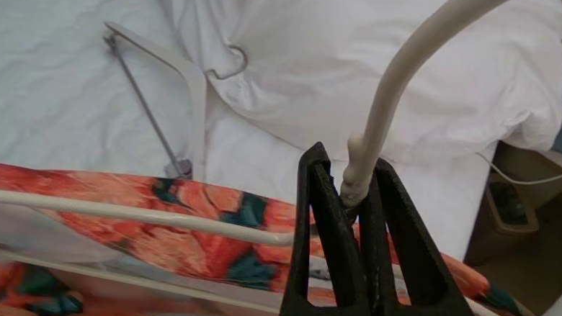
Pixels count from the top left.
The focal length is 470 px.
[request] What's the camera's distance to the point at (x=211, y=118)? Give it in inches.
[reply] 39.5 in
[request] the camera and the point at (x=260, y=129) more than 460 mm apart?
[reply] yes
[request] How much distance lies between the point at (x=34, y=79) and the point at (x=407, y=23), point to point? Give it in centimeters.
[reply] 74.0 cm
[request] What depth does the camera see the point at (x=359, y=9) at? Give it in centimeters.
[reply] 89.2 cm
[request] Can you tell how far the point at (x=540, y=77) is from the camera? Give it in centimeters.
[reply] 105.6 cm
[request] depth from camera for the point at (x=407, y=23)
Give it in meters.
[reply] 0.908 m
